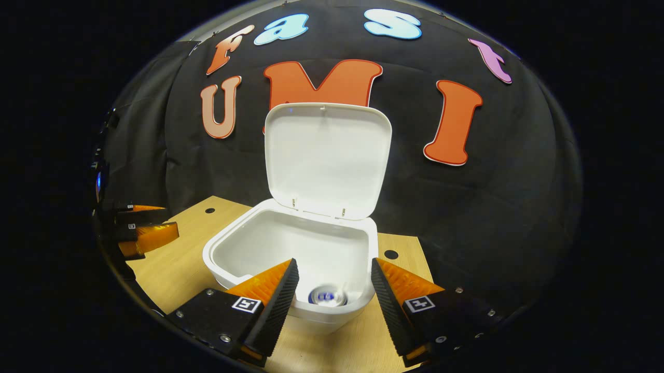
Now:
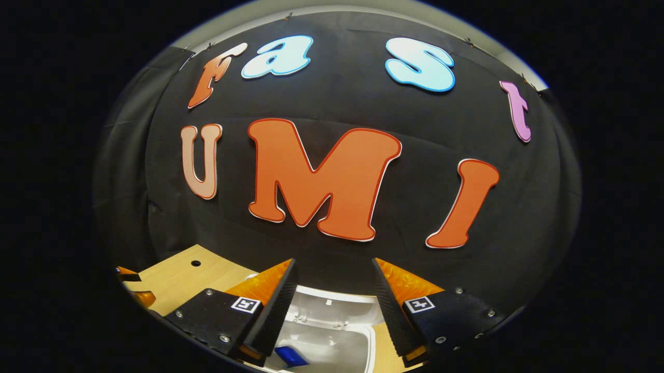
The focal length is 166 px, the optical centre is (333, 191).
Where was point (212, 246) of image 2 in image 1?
[226, 189]
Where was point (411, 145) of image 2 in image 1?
[391, 69]
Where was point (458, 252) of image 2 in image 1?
[463, 174]
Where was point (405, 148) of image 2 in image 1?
[386, 70]
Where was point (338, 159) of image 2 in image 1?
[334, 80]
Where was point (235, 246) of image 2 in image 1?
[249, 179]
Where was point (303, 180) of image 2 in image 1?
[308, 97]
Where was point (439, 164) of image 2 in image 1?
[419, 82]
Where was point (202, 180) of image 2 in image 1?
[221, 122]
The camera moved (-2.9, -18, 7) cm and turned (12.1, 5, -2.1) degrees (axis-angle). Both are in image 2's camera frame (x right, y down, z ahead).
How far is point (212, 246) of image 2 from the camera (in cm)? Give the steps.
Same point in image 1: (226, 189)
Lens distortion: too large to triangulate
Depth by eye ≈ 57.8 cm
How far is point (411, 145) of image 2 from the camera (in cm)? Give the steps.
Same point in image 1: (391, 69)
Lens distortion: too large to triangulate
Depth by eye ≈ 30.7 cm
